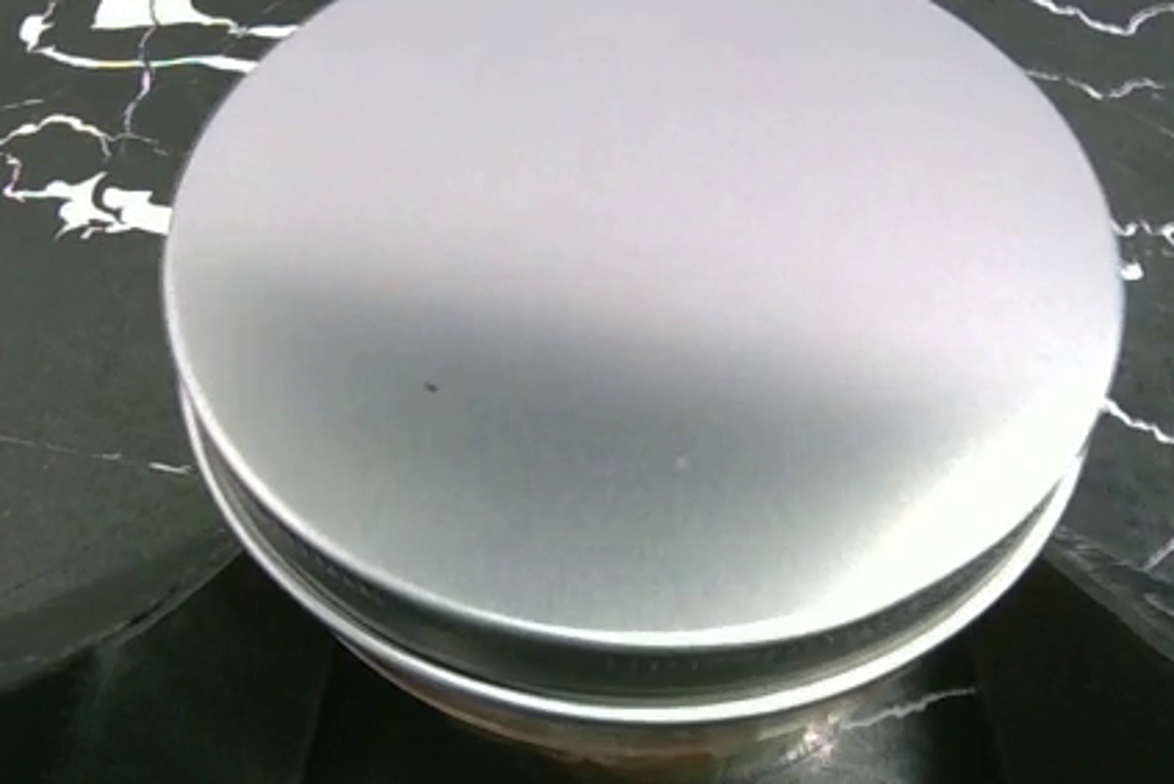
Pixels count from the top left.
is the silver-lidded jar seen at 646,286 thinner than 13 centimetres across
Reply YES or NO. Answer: YES
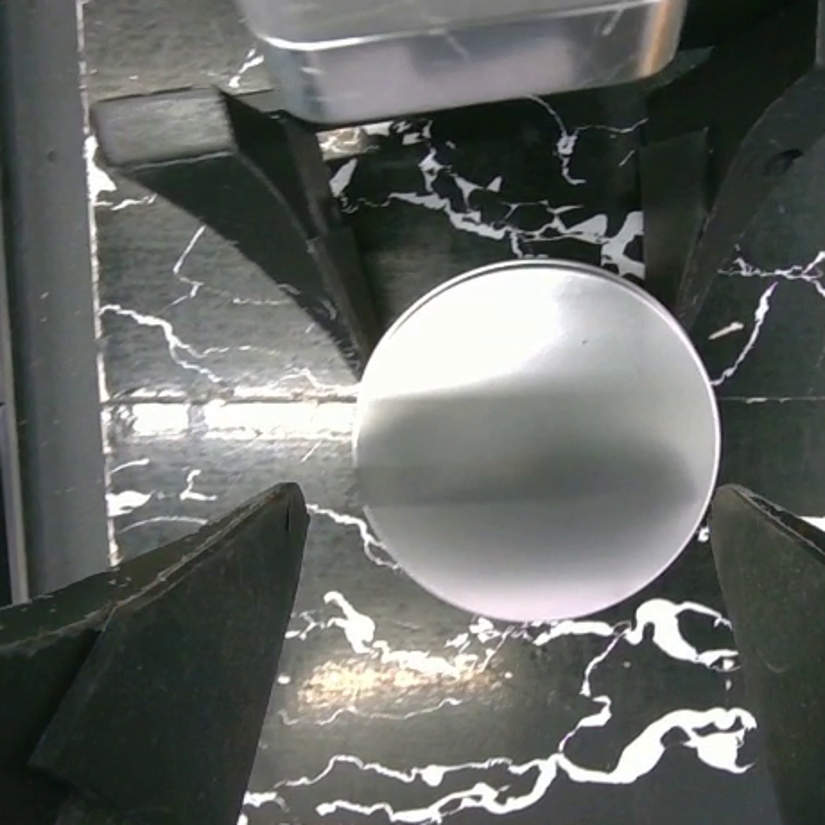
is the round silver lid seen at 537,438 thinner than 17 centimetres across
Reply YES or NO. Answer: YES
